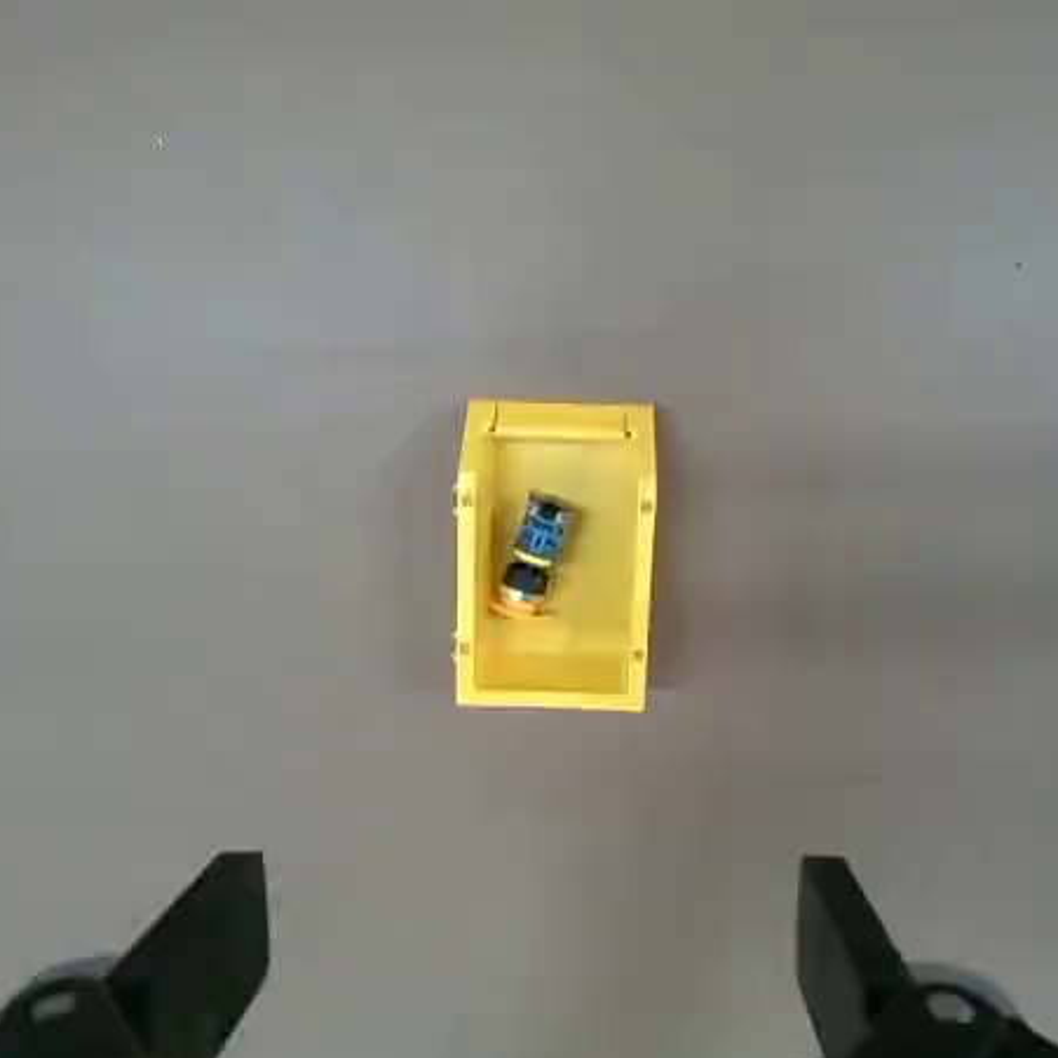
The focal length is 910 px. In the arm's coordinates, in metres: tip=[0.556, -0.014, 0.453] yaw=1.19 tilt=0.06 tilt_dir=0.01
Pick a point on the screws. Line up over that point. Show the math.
Screws: at (948, 1009)
Where the gripper would land: (569, 530)
Gap right in the image ≈ 0.046 m
Gap up in the image ≈ 0.015 m (measured in the arm's xy plane; from this camera angle, the point appears below the landing spot)
Image right, in the arm's axes = (cos(yaw), sin(yaw)) = (cos(1.19), sin(1.19)) = (0.372, 0.928)
Image up, in the arm's axes = (-sin(yaw), cos(yaw)) = (-0.928, 0.372)
Move = gap right · image right + gap up · image up = 0.046 · (0.372, 0.928) + 0.015 · (-0.928, 0.372) = (0.003, 0.048) m
Goal = tip + move = (0.556, -0.014) + (0.003, 0.048) = (0.559, 0.034) m
Distance to move = √(0.003² + 0.048²) = 0.048 m
Lined up before moving (within 0.02 m)? 0.048 ≥ 0.02, so no
